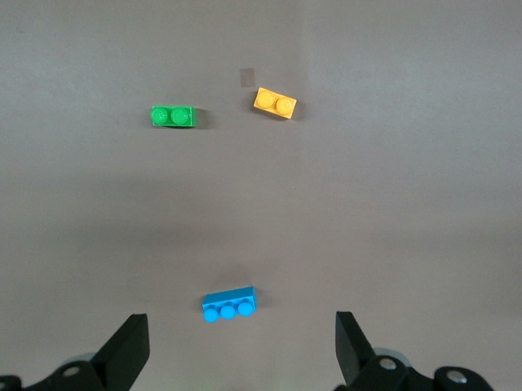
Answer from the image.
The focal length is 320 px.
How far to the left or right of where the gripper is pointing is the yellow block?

right by 24mm

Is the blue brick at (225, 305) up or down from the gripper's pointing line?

down

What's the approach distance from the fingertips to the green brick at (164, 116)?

339mm

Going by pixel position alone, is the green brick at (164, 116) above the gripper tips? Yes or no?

yes

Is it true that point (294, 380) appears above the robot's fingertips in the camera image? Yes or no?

no

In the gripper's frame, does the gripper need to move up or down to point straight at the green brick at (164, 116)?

up

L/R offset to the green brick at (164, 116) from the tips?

left by 144mm

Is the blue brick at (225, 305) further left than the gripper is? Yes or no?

yes

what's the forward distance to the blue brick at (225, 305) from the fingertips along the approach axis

389mm

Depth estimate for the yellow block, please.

491mm

